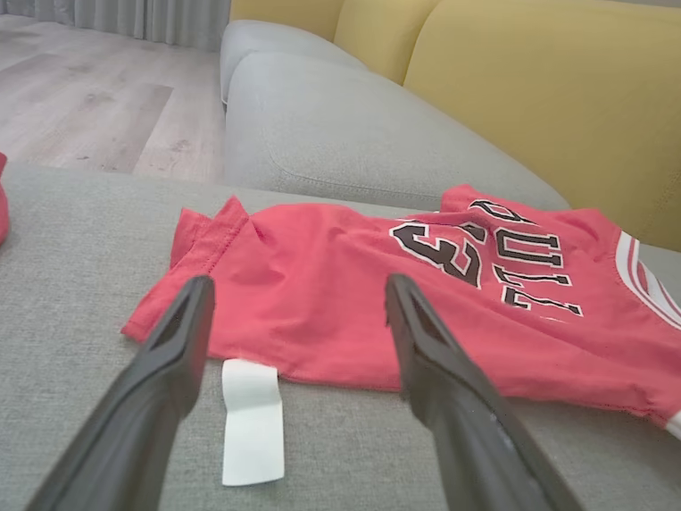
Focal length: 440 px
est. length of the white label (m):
0.055
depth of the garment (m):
0.254
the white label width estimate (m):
0.025
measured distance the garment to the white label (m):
0.091
